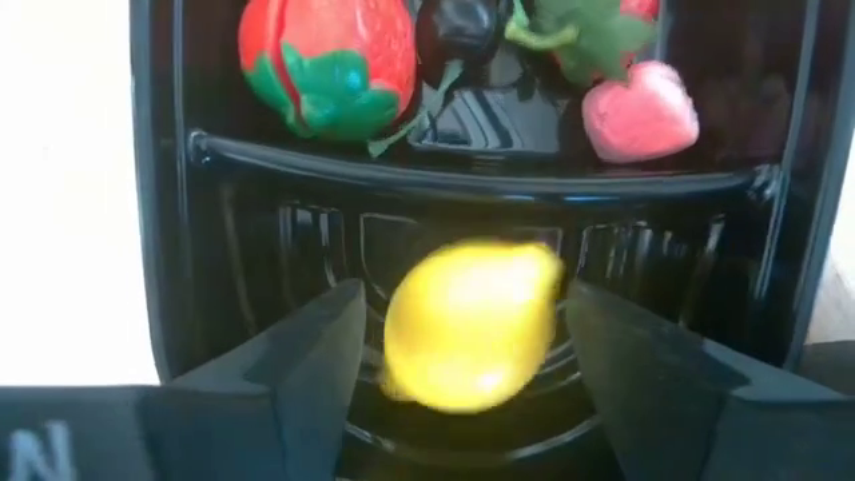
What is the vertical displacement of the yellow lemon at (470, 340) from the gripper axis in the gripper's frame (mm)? Down: 4 mm.
